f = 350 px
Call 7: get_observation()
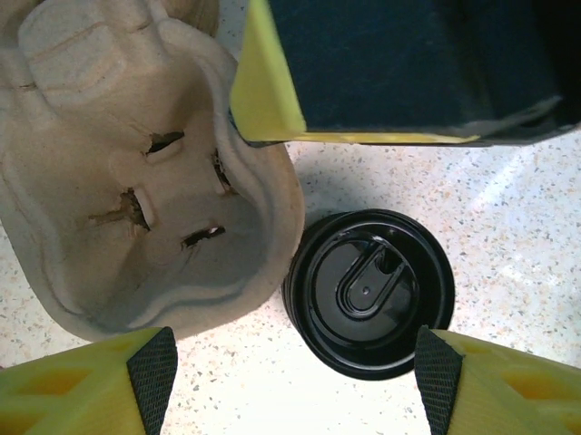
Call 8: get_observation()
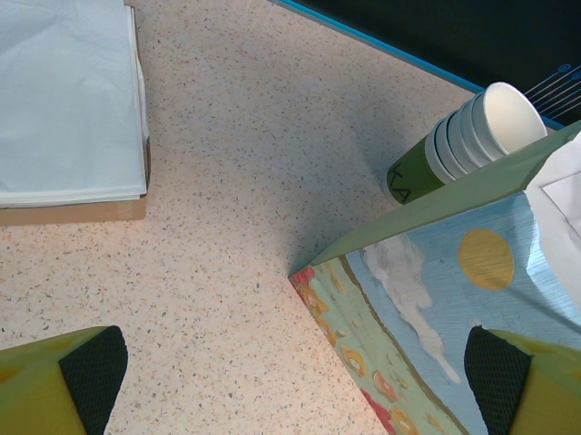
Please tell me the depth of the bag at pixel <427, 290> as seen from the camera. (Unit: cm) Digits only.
21.0

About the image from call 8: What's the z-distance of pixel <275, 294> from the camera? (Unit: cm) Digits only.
37.2

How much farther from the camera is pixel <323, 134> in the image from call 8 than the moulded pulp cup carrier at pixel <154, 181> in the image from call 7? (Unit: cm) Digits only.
30.3

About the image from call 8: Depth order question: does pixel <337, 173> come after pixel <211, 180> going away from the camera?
Yes

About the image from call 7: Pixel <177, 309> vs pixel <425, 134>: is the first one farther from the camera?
Yes

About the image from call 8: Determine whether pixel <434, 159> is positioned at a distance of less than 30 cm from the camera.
No

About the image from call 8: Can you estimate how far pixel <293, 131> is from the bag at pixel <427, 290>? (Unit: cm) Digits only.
29.3

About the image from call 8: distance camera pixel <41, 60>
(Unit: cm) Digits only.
29.2

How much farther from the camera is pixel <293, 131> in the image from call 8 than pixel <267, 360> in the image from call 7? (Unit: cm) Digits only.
21.2

